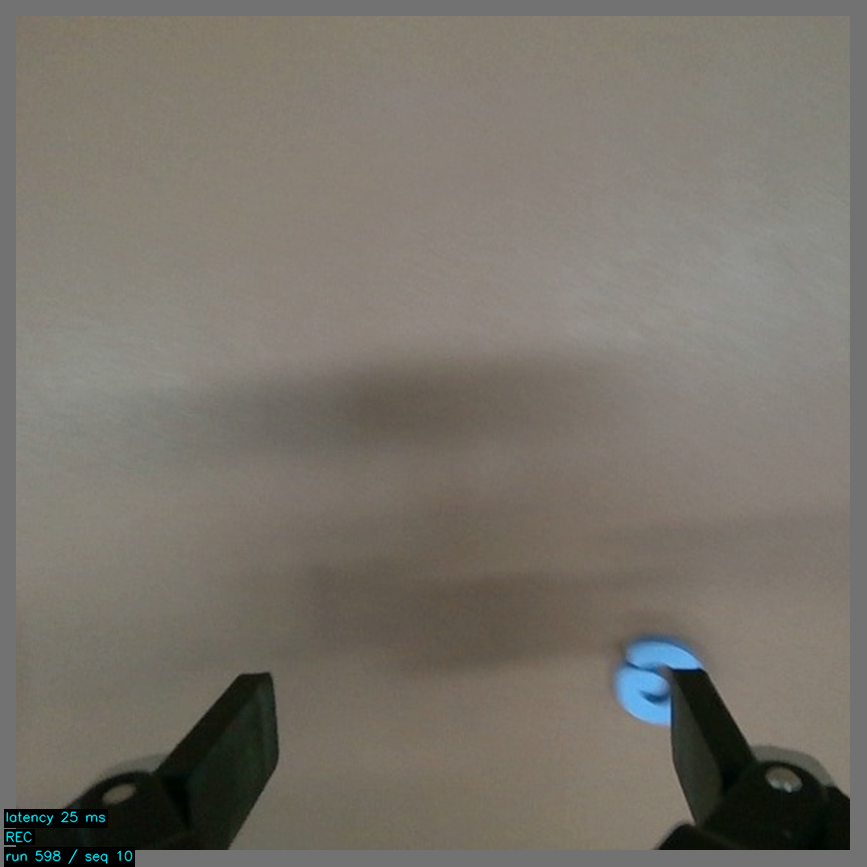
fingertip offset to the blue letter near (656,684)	Right by 63 millimeters; down by 42 millimeters; forward by 80 millimeters
